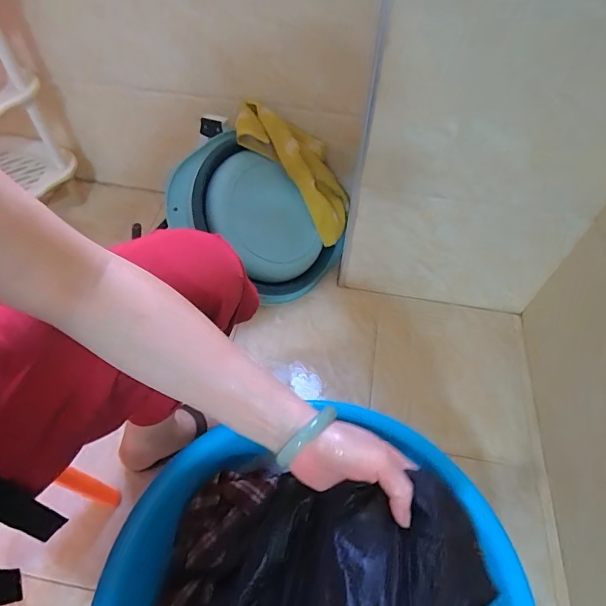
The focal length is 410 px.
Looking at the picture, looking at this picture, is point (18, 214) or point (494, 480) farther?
point (494, 480)

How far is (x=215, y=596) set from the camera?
0.525 m

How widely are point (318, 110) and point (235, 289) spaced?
0.628 meters

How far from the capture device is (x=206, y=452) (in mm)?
594

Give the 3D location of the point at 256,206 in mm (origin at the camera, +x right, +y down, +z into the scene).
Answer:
(-91, -190, 805)

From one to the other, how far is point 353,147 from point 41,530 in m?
0.870

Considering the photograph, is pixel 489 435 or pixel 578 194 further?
pixel 489 435

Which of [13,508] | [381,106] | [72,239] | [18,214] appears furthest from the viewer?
[381,106]

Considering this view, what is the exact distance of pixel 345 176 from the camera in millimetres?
1010

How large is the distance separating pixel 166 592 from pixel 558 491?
642mm

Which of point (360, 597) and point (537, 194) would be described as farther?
point (537, 194)

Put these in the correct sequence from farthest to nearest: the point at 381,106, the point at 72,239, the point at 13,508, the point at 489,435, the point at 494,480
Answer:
1. the point at 489,435
2. the point at 494,480
3. the point at 381,106
4. the point at 13,508
5. the point at 72,239

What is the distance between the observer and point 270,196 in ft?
2.677

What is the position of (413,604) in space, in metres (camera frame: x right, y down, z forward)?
(0.079, 0.215, 0.293)

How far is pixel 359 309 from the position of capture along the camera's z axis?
88.2cm

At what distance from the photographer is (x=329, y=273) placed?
3.055ft

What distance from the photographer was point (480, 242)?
30.23 inches

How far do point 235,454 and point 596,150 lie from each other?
0.696 meters

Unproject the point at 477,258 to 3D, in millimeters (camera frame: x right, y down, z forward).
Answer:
(337, -87, 794)

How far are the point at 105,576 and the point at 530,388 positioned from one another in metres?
0.748

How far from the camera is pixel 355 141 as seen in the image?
2.986 ft

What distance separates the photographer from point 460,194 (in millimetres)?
703

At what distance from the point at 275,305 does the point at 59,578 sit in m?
0.582
